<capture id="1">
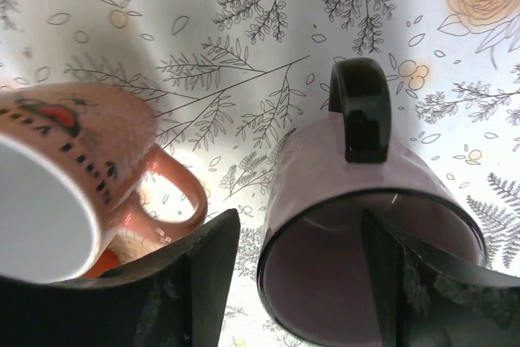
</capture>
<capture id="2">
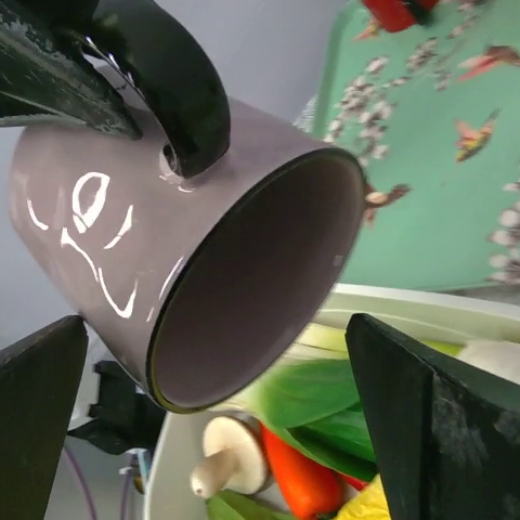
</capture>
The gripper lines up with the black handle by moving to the left.
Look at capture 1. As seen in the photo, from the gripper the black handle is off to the right.
